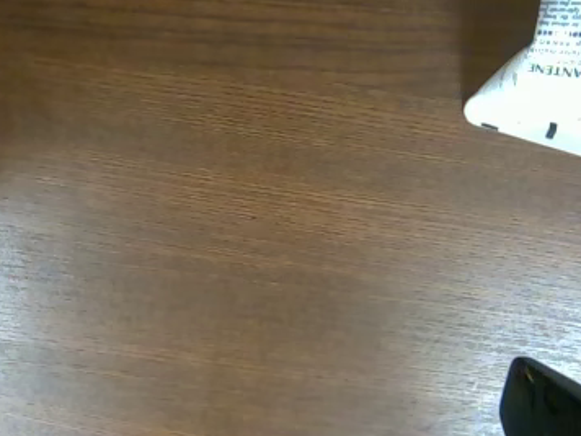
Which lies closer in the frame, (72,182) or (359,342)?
(72,182)

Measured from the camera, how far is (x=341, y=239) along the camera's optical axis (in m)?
0.283

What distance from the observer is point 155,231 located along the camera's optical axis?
282mm

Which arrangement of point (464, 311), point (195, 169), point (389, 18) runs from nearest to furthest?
point (389, 18), point (195, 169), point (464, 311)

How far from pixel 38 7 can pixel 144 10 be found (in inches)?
2.07

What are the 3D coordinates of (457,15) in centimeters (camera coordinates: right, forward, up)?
(7.5, 24.4, 9.2)

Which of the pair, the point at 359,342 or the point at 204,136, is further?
the point at 359,342

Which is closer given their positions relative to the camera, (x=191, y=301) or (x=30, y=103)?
(x=30, y=103)

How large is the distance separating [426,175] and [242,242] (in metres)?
0.101

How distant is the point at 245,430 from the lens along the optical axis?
1.071ft

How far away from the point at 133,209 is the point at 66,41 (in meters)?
0.091

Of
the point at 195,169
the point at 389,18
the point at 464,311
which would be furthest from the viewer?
the point at 464,311

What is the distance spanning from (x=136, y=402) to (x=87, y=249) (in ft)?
0.341

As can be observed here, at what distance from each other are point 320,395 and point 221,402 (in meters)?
0.060

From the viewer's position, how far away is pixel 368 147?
10.46 inches

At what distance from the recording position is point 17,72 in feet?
0.832

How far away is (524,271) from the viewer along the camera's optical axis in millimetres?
288

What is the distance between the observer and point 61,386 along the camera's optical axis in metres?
0.318

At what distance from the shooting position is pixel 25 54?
0.250 metres

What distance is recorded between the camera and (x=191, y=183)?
273 mm

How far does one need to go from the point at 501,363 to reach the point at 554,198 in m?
0.097

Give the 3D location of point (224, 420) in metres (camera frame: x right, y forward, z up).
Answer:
(-0.041, 0.324, -0.124)

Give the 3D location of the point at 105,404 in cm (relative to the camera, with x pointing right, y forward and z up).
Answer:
(-11.5, 32.2, -11.5)
